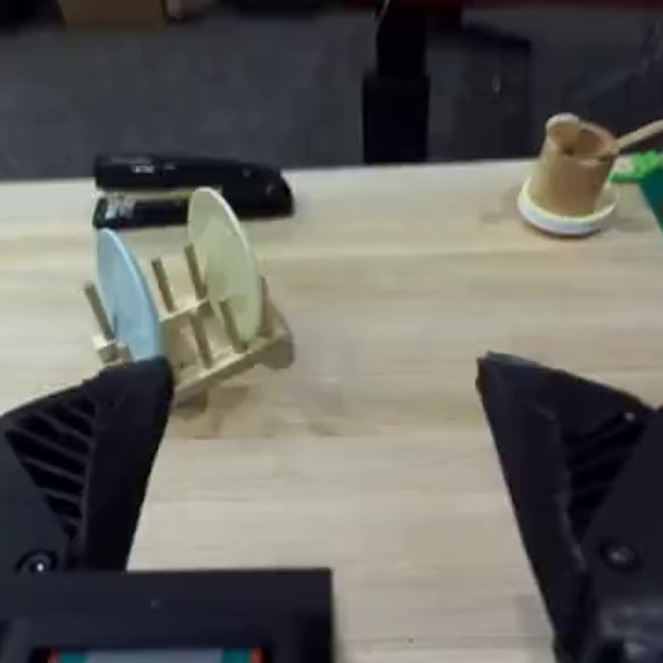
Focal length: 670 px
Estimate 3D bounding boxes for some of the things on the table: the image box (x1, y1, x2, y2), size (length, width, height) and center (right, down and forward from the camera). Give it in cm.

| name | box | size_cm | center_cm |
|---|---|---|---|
| light blue round object | [96, 228, 164, 361] | [10.0, 2.5, 12.0] | [-13.5, -0.7, 45.8] |

